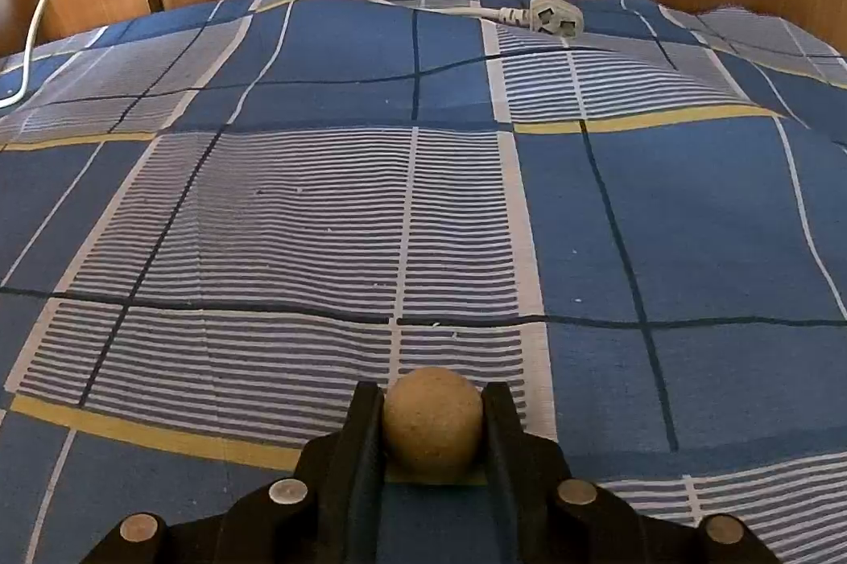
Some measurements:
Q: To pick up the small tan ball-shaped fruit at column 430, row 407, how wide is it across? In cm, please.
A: 2.2cm.
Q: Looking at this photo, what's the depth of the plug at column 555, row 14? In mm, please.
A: 274mm.
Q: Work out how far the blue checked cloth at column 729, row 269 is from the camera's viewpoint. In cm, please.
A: 15.8cm.
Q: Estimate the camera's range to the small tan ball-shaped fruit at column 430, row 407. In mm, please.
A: 104mm.
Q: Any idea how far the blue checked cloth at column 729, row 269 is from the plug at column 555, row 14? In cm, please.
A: 19.9cm.
